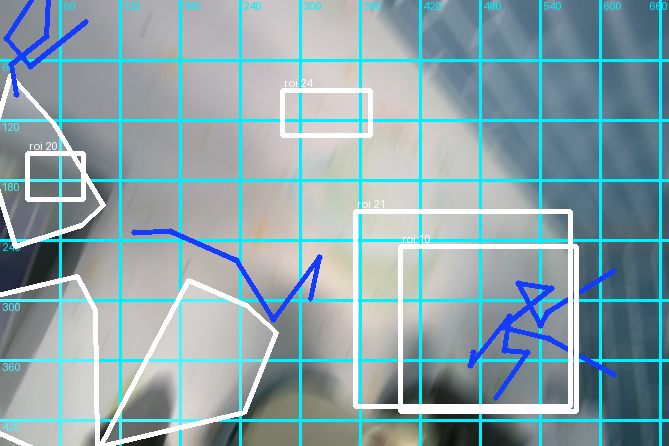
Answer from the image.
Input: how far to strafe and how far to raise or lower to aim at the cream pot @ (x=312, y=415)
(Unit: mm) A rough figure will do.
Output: right: 7; down: 77
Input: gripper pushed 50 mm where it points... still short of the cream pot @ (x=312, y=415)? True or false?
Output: false
